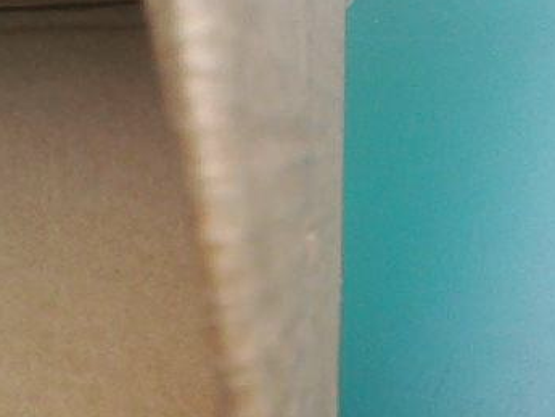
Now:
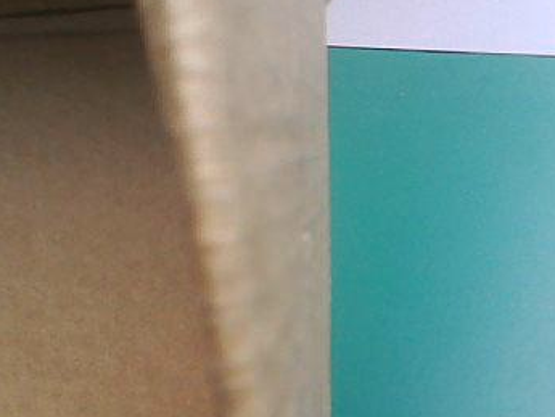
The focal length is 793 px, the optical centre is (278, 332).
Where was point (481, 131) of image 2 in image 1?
[453, 39]
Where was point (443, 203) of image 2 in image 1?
[422, 105]
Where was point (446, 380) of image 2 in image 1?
[430, 255]
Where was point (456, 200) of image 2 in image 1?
[433, 101]
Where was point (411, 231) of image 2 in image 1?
[395, 131]
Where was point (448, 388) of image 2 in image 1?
[431, 261]
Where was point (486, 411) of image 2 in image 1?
[465, 276]
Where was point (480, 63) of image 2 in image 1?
out of view
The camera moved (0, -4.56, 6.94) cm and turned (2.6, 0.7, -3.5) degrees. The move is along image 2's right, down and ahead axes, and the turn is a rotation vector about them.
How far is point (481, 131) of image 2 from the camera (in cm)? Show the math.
Same point in image 1: (453, 39)
Lens distortion: small
With the camera's turn undone = (453, 39) rotated by (-2.6, -0.7, 3.5) degrees = (456, 91)
Disparity in y = 91 - 131 = -40 px
Pixels from centre = 91 - 332 = -241 px
Depth = (focal length * move down - pixels from centre * move ahead) / disparity = (793 * (-4.56) - (-241) * 6.94) / (-40) = (-3616.08 - (-1672.54)) / (-40) = -1943.54 / (-40) = 48.6 cm
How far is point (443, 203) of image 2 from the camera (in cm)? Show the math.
Same point in image 1: (422, 105)
Lens distortion: small
With the camera's turn undone = (422, 105) rotated by (-2.6, -0.7, 3.5) degrees = (423, 153)
Disparity in y = 153 - 203 = -50 px
Pixels from centre = 153 - 332 = -179 px
Depth = (focal length * move down - pixels from centre * move ahead) / disparity = (793 * (-4.56) - (-179) * 6.94) / (-50) = (-3616.08 - (-1242.26)) / (-50) = -2373.82 / (-50) = 47.5 cm
